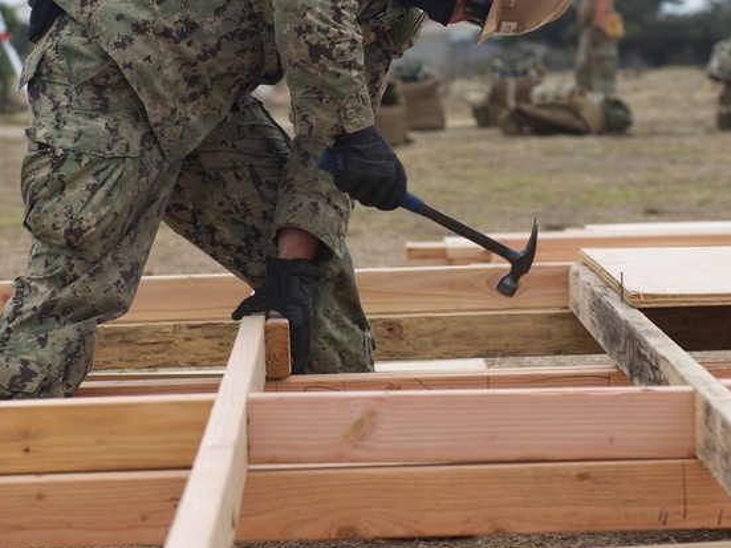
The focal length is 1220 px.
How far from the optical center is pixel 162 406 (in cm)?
214

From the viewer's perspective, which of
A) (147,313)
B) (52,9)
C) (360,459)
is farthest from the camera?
(147,313)

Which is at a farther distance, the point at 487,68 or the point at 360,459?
the point at 487,68

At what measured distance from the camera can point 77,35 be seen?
8.79 feet

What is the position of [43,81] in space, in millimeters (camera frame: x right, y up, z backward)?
(-723, 431, -2702)

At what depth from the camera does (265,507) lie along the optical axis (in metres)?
2.07

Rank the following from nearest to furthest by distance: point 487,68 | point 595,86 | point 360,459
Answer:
point 360,459, point 595,86, point 487,68

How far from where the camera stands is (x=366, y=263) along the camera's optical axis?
688 centimetres

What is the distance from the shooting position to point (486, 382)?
277 centimetres

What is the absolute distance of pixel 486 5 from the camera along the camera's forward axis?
2.73 metres

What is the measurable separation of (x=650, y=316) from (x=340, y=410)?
1.64 meters

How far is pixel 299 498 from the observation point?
208cm

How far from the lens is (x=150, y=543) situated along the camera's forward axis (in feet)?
6.70

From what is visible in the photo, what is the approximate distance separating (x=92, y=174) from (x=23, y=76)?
0.98 ft

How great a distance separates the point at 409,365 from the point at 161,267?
3053 mm

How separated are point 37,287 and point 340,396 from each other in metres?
0.94

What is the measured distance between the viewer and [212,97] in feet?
9.28

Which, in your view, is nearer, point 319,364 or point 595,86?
point 319,364

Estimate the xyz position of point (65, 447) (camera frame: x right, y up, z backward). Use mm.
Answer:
(-520, -301, -2124)

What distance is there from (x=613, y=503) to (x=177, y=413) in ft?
2.50

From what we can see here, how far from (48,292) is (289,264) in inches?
22.1

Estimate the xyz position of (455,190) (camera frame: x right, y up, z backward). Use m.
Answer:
(0.75, 0.69, -10.13)

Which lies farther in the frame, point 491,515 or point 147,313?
point 147,313
